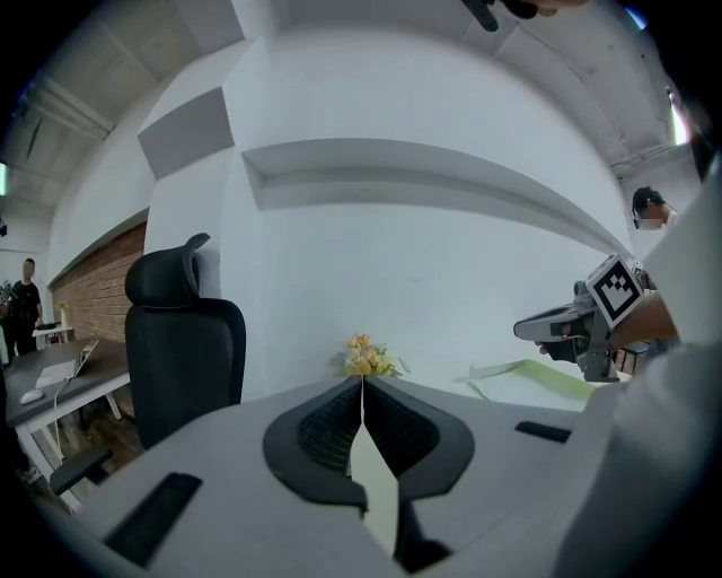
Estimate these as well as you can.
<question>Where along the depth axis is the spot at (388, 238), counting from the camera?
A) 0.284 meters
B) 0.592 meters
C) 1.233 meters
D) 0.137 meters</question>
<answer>B)</answer>
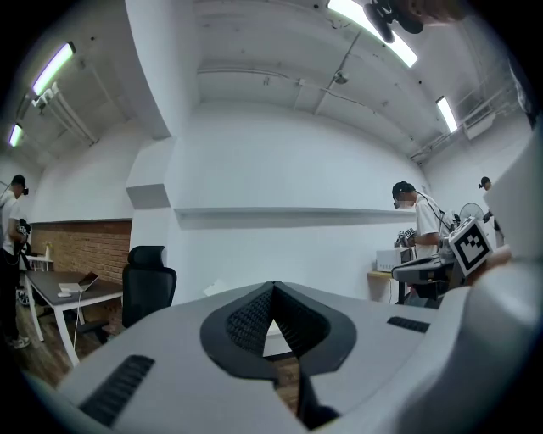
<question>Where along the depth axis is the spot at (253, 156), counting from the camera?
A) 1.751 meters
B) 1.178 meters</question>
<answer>B)</answer>
